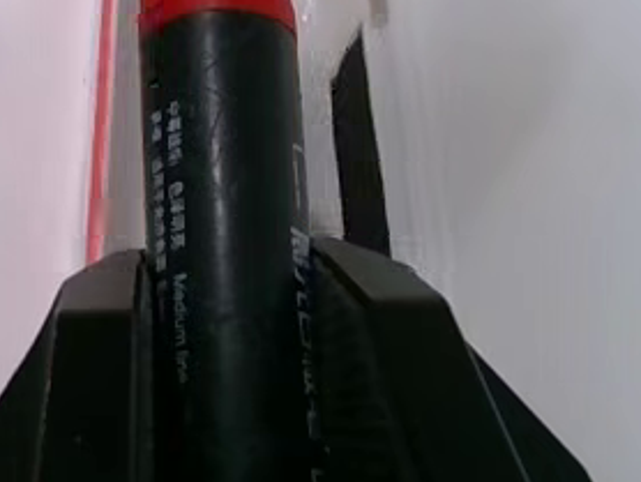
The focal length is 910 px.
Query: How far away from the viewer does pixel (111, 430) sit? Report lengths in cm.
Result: About 6.5 cm.
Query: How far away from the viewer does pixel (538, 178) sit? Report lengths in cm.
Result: About 14.9 cm.
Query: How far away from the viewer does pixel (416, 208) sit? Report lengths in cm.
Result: About 15.4 cm.
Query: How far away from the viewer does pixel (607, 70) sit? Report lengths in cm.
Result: About 14.6 cm.
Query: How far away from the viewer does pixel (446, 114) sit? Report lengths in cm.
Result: About 16.3 cm.
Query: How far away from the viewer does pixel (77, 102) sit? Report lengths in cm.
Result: About 16.8 cm.
